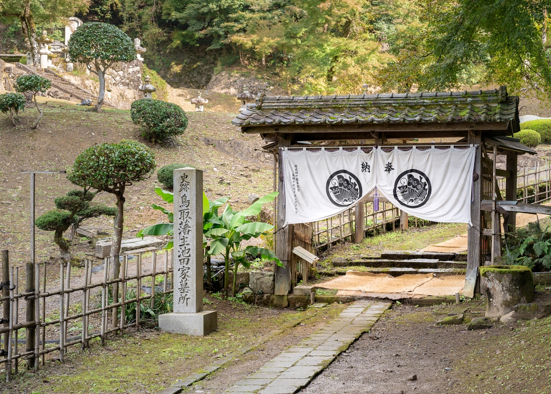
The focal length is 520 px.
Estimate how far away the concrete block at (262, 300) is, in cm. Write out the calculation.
Edges: (254, 300), (270, 300)
Actual span ≈ 30.5 cm
Apparent span = 270 − 254 = 16 px
Depth = focal length × actual span ÷ apparent span = 520 × 30.5 ÷ 16 = 991.2 cm
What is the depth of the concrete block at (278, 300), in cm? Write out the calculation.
Edges: (269, 301), (288, 301)
Actual span ≈ 36.0 cm
Apparent span = 288 − 269 = 19 px
Depth = focal length × actual span ÷ apparent span = 520 × 36.0 ÷ 19 = 985.3 cm
